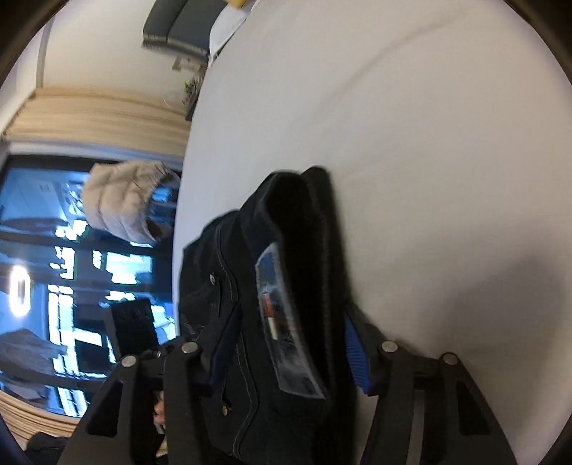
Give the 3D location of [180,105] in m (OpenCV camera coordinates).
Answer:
(-1.018, -1.375, 1.626)

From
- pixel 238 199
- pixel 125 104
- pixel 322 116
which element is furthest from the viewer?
pixel 125 104

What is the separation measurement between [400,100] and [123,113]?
2.065m

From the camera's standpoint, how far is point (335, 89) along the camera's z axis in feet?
0.427

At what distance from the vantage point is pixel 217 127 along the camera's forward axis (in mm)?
385

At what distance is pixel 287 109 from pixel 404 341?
0.661 feet

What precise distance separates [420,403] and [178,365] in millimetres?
100

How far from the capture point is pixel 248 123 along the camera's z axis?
0.246 meters

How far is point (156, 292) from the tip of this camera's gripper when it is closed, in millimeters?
1575

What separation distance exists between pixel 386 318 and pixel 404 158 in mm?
76

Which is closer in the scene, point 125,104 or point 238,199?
point 238,199

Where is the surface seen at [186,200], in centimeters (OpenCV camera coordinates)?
(-24.7, -11.8, 50.7)

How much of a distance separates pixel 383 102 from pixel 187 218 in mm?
453

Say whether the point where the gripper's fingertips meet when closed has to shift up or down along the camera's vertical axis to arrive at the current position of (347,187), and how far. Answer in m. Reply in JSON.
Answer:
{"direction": "up", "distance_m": 0.069}

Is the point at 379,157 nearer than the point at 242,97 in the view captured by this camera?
Yes

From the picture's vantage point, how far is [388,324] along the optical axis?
0.089 meters

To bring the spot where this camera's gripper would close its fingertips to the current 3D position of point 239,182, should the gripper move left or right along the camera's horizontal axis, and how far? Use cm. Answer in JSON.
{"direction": "left", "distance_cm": 5.2}

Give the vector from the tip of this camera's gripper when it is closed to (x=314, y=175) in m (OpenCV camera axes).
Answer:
(0.017, -0.081, 0.001)

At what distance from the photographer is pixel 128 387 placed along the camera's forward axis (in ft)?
0.157

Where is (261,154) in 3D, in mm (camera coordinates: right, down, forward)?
(-23, -91, 203)

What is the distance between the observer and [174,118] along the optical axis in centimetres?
148.0

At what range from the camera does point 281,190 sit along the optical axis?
116 millimetres

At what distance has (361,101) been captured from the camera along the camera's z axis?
0.111m

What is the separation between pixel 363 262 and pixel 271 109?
0.634 feet

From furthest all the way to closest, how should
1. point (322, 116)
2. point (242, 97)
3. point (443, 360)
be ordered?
point (242, 97) → point (322, 116) → point (443, 360)

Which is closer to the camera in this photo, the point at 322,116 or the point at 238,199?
the point at 322,116

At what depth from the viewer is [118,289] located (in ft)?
3.977
